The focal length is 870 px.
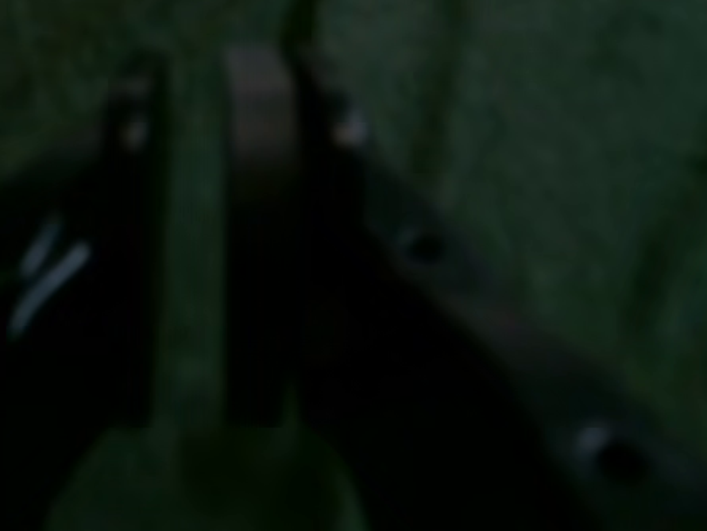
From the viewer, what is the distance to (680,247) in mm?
224

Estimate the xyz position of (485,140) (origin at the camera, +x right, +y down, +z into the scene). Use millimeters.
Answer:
(31, -31, 218)

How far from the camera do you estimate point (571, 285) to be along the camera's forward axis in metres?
0.214

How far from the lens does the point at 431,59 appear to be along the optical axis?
21.9 centimetres

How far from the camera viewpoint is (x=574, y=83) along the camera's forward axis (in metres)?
0.229

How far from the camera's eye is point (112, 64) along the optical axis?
19.8 centimetres

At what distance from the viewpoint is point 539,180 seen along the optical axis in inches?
8.64

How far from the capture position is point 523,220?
0.215 metres

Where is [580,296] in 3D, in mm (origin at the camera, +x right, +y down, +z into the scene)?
(52, 7, 214)

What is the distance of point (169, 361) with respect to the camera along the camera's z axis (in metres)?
0.185

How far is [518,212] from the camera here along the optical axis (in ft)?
0.707

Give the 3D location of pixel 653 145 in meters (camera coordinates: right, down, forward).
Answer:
(0.074, -0.031, 0.230)
